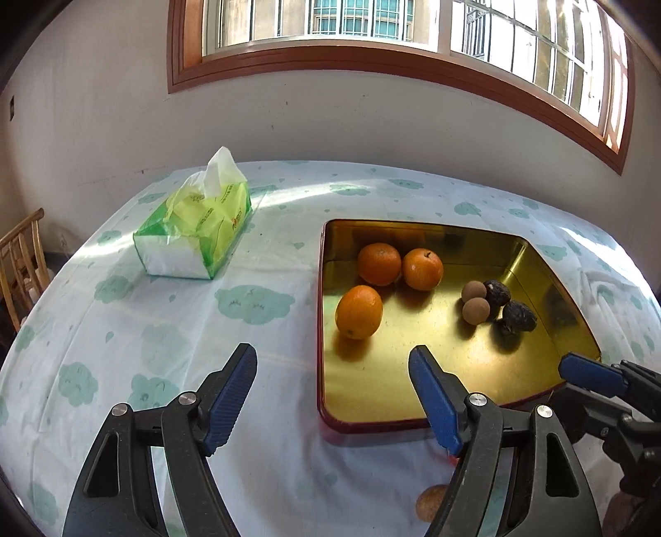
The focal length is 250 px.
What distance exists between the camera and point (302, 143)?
58.6cm

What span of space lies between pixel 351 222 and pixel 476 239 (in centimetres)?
13.8

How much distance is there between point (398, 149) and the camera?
0.566 meters

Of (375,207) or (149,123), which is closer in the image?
(375,207)

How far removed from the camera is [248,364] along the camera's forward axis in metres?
0.103

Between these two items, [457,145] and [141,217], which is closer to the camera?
[141,217]

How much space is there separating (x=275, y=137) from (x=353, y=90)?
235 mm

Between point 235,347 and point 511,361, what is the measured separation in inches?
9.10

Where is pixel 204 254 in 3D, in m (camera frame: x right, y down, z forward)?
(-0.118, -0.024, 0.214)

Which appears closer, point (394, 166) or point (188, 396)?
point (188, 396)

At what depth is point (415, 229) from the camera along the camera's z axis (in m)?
0.236

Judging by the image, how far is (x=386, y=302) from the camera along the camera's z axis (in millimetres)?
220

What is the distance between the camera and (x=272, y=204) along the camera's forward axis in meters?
0.350

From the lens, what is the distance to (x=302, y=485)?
11.1 cm

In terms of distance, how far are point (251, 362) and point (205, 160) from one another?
0.734 m

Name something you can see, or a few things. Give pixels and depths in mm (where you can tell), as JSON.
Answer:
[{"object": "gold tin tray", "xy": [546, 272], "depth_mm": 197}, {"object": "cloud-print tablecloth", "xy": [145, 331], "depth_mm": 180}, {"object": "brown fruit", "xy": [430, 502]}, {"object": "green tissue pack", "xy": [194, 223], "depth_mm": 212}]

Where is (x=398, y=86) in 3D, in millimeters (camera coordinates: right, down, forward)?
(157, -457, 456)

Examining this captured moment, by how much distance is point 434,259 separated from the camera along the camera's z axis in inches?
8.62
